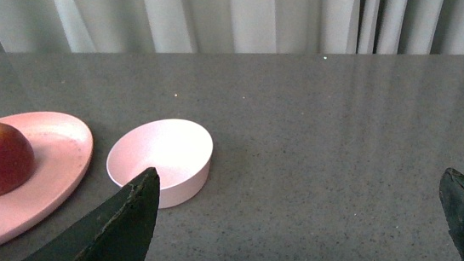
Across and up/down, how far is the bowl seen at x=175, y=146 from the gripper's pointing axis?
left: 13.5 cm / down: 20.3 cm

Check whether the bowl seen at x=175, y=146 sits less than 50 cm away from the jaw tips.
yep

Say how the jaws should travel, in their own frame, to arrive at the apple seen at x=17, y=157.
left: 30.3 cm / down: 18.1 cm / forward: 22.7 cm

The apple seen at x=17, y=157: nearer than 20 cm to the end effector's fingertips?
nope

